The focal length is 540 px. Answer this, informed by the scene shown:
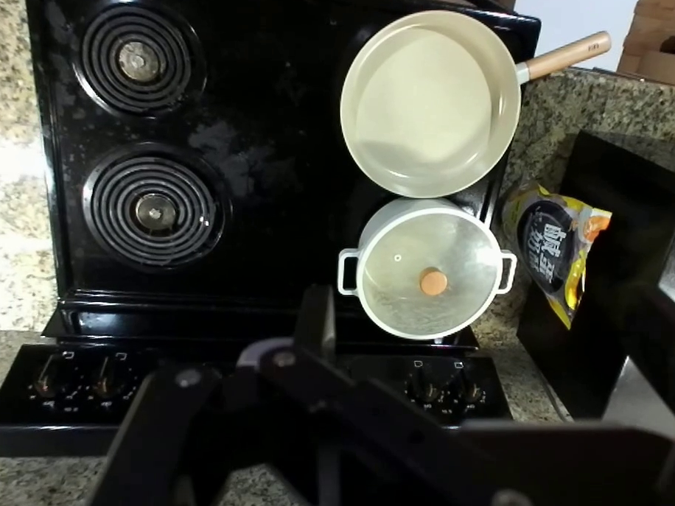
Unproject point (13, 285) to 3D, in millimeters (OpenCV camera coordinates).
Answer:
(-567, 57, 1004)

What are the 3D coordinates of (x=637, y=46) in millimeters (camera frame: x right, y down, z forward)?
(952, -658, 1646)

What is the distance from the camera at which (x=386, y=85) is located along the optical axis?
0.838 meters

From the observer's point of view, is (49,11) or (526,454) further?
(49,11)

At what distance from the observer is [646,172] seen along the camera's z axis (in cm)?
76.8

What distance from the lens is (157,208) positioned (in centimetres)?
90.7

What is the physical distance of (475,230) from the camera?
861 mm

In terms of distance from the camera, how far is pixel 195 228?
36.60 inches

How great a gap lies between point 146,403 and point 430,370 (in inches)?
33.44

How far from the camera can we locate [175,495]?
82 millimetres

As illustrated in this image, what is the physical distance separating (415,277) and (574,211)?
10.66 inches

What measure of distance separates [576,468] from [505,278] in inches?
34.78

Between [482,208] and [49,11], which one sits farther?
[482,208]

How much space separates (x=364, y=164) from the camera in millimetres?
860

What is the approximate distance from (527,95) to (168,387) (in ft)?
3.118

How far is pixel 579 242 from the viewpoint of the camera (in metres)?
0.781

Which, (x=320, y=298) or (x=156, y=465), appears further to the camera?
(x=320, y=298)

